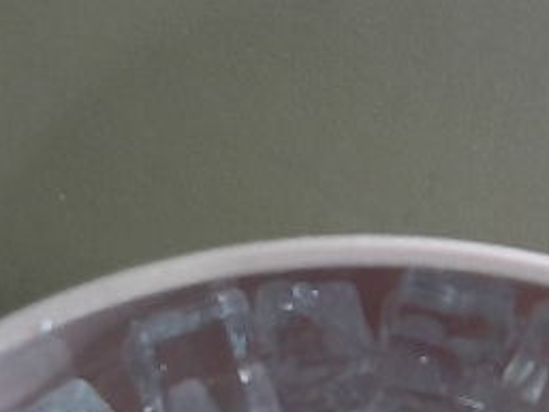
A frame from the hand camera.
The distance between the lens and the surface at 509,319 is 0.162m.
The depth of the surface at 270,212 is 0.222m.
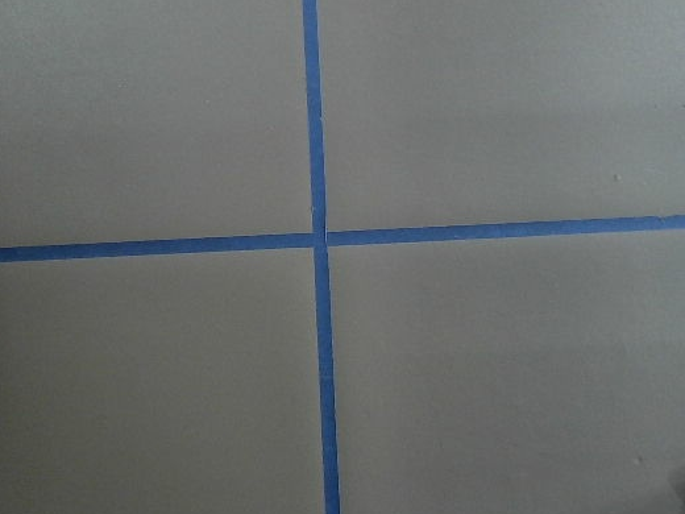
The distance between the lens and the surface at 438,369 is 0.410m.
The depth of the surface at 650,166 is 0.419m.
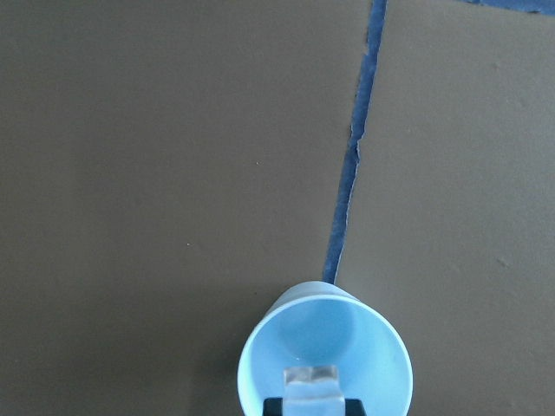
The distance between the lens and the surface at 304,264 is 0.261m.
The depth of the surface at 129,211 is 0.265m.
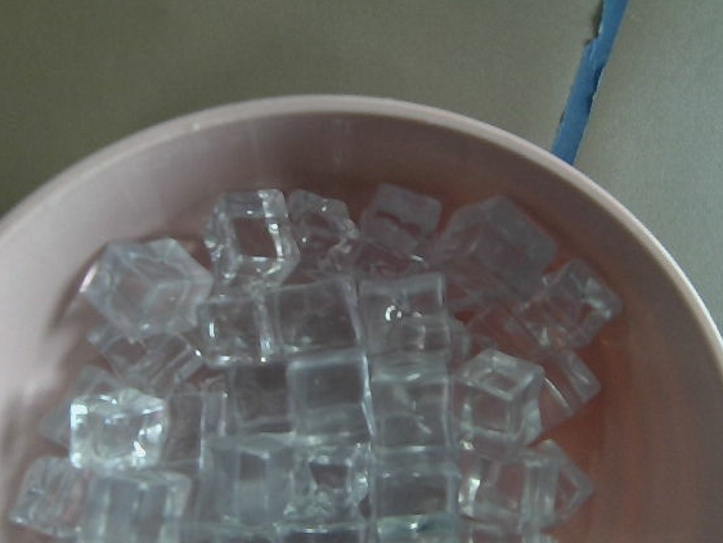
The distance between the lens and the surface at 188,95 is 0.219m.
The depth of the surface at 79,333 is 0.175m.
